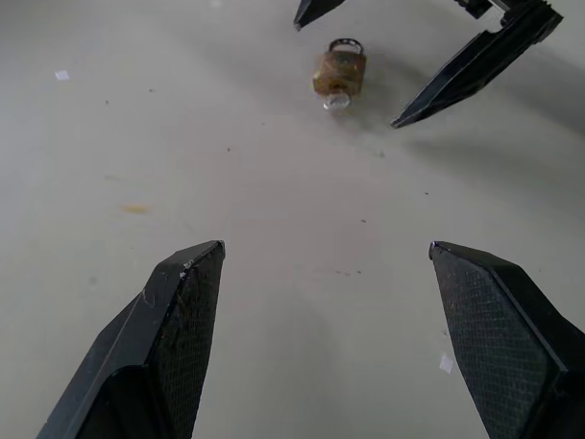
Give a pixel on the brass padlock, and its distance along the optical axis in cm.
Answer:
(338, 71), 19.3 cm

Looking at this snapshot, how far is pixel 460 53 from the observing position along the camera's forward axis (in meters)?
0.170

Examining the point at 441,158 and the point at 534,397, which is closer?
the point at 534,397

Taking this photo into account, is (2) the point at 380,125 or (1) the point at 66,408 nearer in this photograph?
(1) the point at 66,408

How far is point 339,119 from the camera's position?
19.7 cm

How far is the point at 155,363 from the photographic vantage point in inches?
2.34

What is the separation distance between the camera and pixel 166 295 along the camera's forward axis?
68mm

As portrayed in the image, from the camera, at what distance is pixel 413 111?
183 mm

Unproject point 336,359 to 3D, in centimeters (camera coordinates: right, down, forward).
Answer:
(1.3, 4.3, 11.4)

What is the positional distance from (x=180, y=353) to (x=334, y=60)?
16.8 cm

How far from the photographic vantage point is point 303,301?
0.126 meters

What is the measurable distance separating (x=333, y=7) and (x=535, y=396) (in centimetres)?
20.3

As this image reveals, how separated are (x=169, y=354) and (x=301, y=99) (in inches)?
6.38

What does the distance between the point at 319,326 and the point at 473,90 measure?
13.0 centimetres

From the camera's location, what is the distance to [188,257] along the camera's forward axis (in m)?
0.083

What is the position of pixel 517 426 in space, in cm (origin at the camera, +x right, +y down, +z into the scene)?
(3.8, 3.5, 6.3)

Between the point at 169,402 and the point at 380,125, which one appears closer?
the point at 169,402

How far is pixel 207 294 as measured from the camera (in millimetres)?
85
